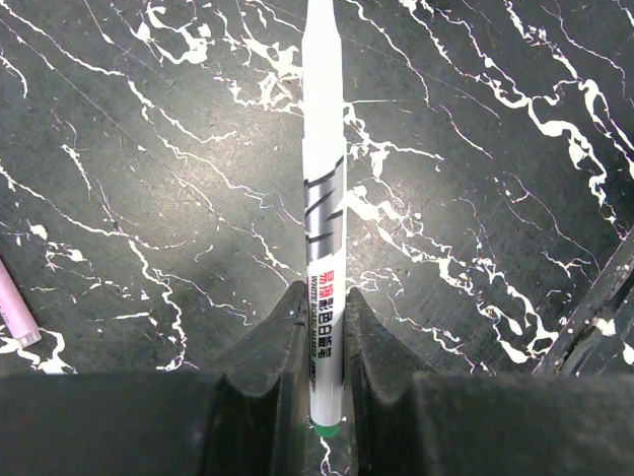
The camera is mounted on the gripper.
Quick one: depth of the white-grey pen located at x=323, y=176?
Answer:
9.6 centimetres
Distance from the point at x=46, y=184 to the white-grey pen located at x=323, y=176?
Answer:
20.6 centimetres
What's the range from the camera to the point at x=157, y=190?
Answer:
25.3 centimetres
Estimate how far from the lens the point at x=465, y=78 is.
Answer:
30.1 centimetres
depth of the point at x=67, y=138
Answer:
24.3 centimetres
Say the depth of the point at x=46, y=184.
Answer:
24.0 centimetres
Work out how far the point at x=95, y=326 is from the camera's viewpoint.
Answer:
24.4 centimetres
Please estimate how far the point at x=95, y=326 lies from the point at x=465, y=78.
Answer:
28.1 centimetres
